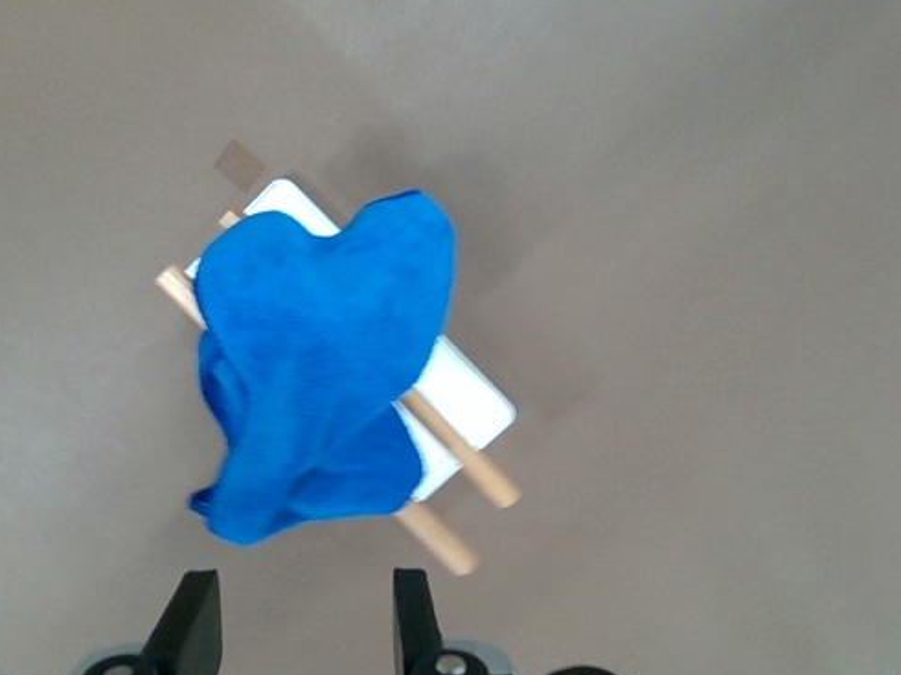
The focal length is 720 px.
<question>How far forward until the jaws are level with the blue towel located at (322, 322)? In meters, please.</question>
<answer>About 0.175 metres</answer>
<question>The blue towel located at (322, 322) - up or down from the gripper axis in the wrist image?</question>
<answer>Up</answer>
